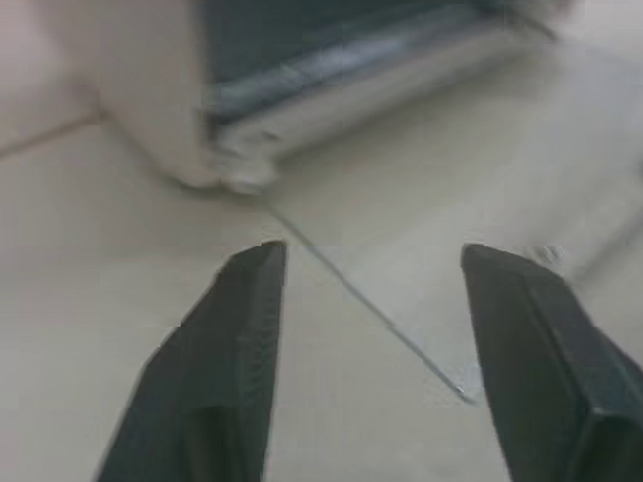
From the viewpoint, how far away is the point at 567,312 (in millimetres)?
69

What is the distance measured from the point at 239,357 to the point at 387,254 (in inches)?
6.26

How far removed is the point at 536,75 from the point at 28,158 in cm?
31.1

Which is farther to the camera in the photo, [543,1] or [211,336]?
[543,1]

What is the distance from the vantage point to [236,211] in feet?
0.774

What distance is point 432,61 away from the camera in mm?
273

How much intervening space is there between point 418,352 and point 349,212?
78mm

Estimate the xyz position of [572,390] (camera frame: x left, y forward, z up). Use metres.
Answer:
(-0.031, 0.060, -0.018)

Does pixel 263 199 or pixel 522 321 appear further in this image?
pixel 263 199

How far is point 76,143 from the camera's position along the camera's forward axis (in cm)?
27.3

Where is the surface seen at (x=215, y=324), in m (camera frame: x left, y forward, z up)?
(0.015, 0.071, -0.012)

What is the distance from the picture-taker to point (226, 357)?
65 mm

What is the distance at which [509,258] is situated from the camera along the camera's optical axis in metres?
0.086

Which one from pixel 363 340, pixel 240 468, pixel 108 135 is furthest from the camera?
pixel 108 135

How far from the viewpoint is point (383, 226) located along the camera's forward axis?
0.756ft

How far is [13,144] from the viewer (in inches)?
10.74

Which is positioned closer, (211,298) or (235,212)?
(211,298)

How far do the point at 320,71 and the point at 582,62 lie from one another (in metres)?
0.204

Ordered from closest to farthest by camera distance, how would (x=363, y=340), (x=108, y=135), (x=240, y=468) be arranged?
(x=240, y=468) < (x=363, y=340) < (x=108, y=135)

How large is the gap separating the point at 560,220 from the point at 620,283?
40 mm

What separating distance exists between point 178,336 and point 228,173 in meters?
0.160

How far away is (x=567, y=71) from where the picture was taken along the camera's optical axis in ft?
1.076

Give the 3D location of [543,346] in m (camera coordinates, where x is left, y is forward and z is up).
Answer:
(-0.030, 0.065, -0.014)
